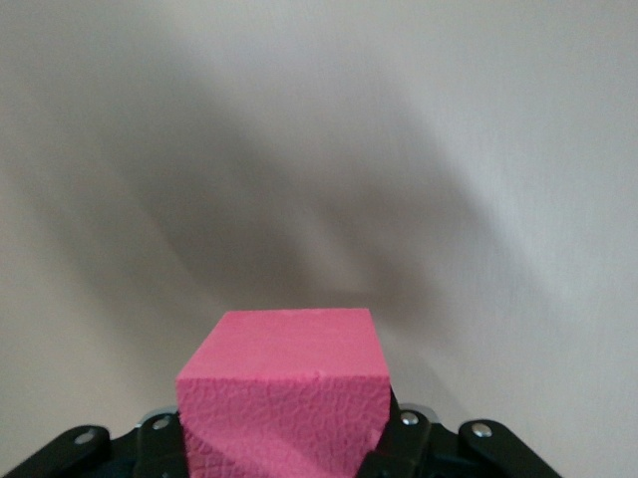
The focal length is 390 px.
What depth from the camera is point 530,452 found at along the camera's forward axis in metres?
0.096

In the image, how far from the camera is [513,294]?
0.193 metres

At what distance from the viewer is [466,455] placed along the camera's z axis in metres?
0.101

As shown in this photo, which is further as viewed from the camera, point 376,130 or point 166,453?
point 376,130

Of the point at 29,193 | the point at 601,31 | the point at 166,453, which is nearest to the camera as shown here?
the point at 166,453

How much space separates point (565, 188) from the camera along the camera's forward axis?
182mm

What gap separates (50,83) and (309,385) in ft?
0.845

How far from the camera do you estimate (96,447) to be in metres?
0.101

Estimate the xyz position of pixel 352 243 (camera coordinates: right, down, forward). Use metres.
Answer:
(0.017, 0.002, 0.210)

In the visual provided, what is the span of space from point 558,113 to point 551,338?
0.360 ft

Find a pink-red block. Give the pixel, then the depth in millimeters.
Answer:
(283, 397), 105 millimeters

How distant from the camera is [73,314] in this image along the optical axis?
0.857 ft

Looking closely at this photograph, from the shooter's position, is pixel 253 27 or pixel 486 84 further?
pixel 253 27

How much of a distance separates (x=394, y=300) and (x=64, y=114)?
234 mm

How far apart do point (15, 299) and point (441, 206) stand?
0.295 m

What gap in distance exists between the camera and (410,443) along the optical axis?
0.100 metres

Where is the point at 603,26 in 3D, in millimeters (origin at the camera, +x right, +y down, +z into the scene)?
(125, -95, 170)

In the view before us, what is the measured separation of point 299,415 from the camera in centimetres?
10.6
